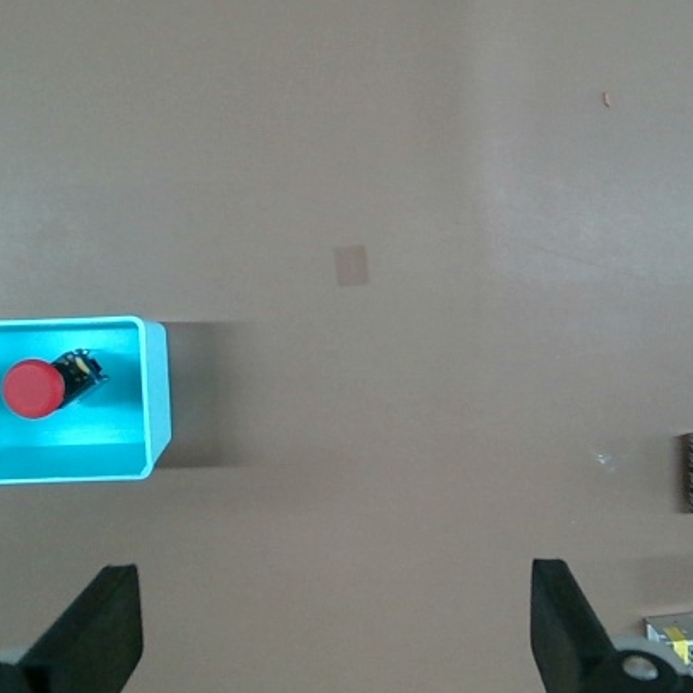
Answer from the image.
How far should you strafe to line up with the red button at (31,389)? Something like 21.4 cm to the left.
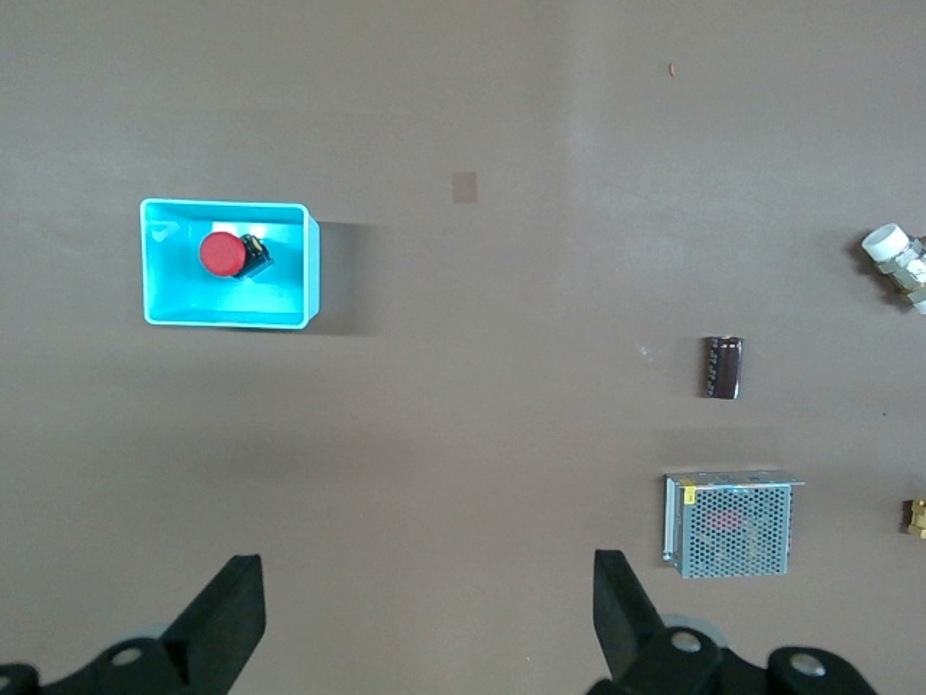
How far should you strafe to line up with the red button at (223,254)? Something like 19.8 cm to the left.
